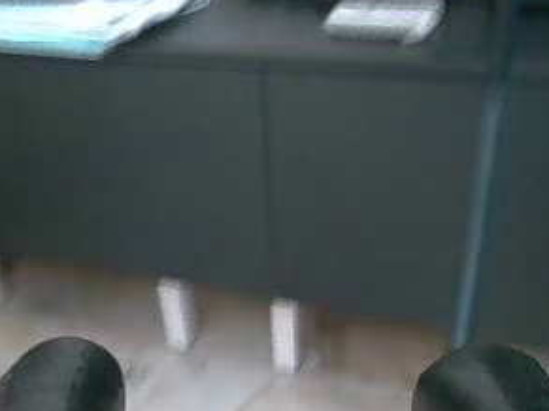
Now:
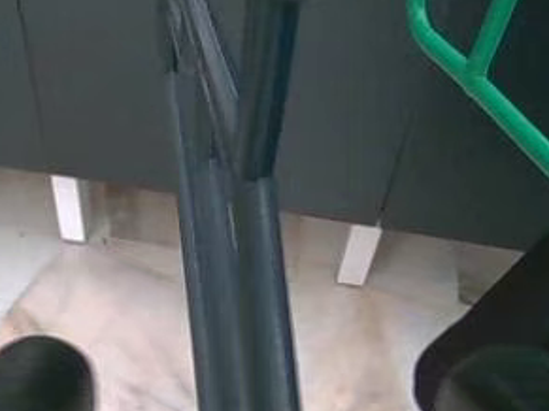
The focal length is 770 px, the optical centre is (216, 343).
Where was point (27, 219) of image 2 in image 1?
[246, 354]
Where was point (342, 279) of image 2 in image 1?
out of view
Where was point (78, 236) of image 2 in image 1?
[290, 366]
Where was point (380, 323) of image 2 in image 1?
out of view
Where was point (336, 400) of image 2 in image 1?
out of view
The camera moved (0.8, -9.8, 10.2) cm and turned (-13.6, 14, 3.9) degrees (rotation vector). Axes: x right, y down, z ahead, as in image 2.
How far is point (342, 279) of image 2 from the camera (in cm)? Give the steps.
Match in image 1: out of view, so can't triangulate
Depth ≈ 105.6 cm
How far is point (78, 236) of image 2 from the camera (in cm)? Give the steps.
Match in image 1: (290, 366)
Lens distortion: small
Without the rotation = (290, 366) rotated by (13.6, -14, -3.9) degrees = (95, 181)
Shift in y = 181 - 236 = -55 px
Pixels from centre = 181 - 343 = -162 px
Depth = (focal length * move down - pixels from centre * move ahead) / shift = (770 * (-9.8) - (-162) * 10.2) / (-55) = (-7546 - (-1652.4)) / (-55) = -5893.6 / (-55) = 107.2 cm
